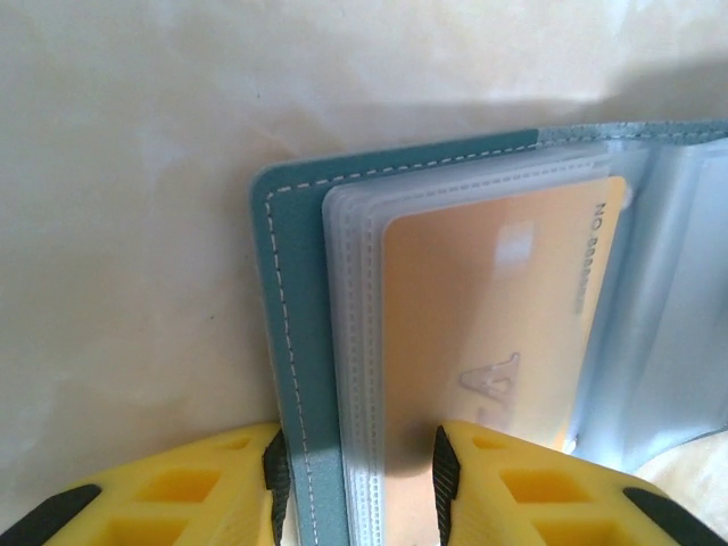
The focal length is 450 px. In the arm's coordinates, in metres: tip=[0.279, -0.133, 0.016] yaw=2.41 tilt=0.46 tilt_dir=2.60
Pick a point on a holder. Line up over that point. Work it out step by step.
Holder: at (294, 341)
Going straight down, the gripper lands at: (360, 440)
Offset right in the image ≈ -0.013 m
Offset up in the image ≈ 0.026 m
Image right, in the arm's axes = (cos(yaw), sin(yaw)) = (cos(2.41), sin(2.41)) = (-0.744, 0.668)
Image up, in the arm's axes = (-sin(yaw), cos(yaw)) = (-0.668, -0.744)
Move = offset right · image right + offset up · image up = -0.013 · (-0.744, 0.668) + 0.026 · (-0.668, -0.744) = (-0.008, -0.028) m
New position = tip + move = (0.279, -0.133) + (-0.008, -0.028) = (0.271, -0.161) m
Distance to move = √((-0.008)² + (-0.028)²) = 0.029 m
Lined up before moving (within 0.02 m)? 0.029 ≥ 0.02, so no
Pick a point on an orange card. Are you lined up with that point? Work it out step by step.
Orange card: at (489, 341)
Going straight down, the gripper lands at: (360, 440)
Offset right in the image ≈ 0.024 m
Offset up in the image ≈ 0.021 m
Image right, in the arm's axes = (cos(yaw), sin(yaw)) = (cos(2.41), sin(2.41)) = (-0.744, 0.668)
Image up, in the arm's axes = (-sin(yaw), cos(yaw)) = (-0.668, -0.744)
Move = offset right · image right + offset up · image up = 0.024 · (-0.744, 0.668) + 0.021 · (-0.668, -0.744) = (-0.032, 0.000) m
New position = tip + move = (0.279, -0.133) + (-0.032, 0.000) = (0.247, -0.133) m
Distance to move = √((-0.032)² + 0.000²) = 0.032 m
Lined up (within 0.02 m)? 0.032 ≥ 0.02, so no
